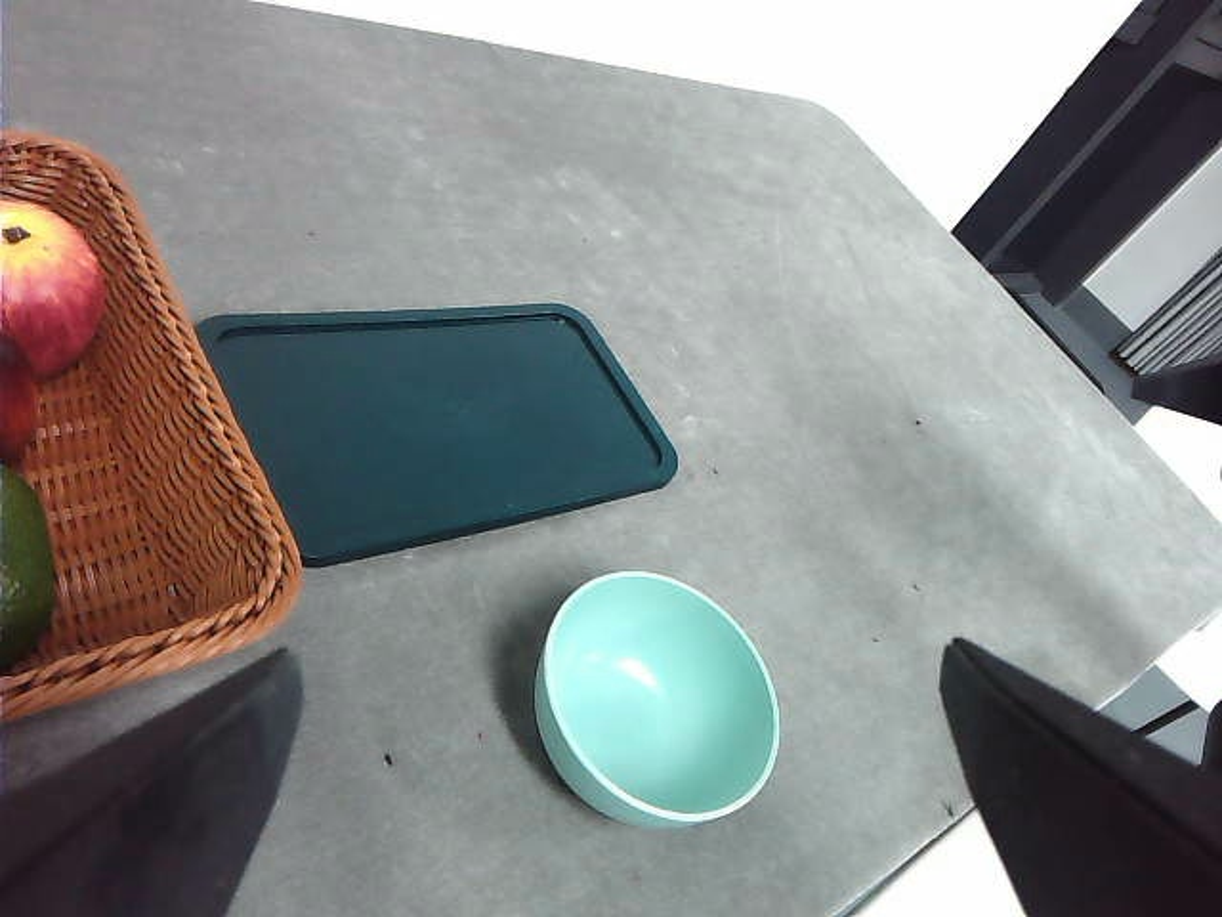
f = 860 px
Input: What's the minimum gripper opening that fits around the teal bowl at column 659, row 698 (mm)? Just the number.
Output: 119
